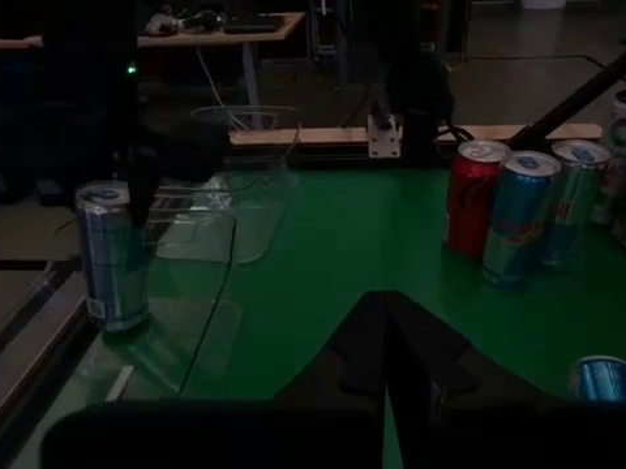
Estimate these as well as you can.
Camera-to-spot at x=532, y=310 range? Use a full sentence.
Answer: Along the camera's viewing axis, the spot at x=532, y=310 is 40.6 cm out.
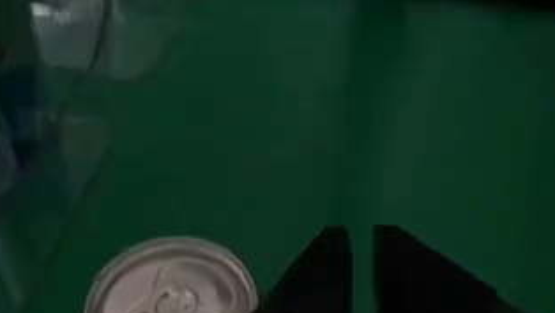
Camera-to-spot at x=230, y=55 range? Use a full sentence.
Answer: Along the camera's viewing axis, the spot at x=230, y=55 is 51.2 cm out.
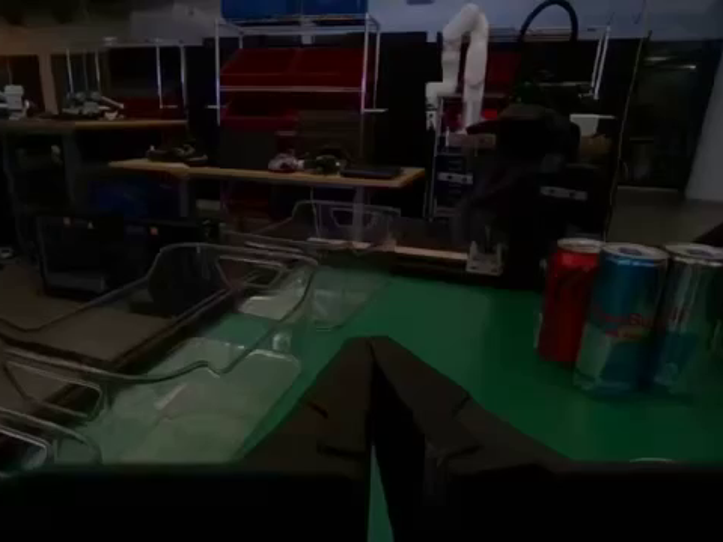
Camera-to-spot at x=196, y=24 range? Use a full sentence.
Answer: Along the camera's viewing axis, the spot at x=196, y=24 is 395.7 cm out.
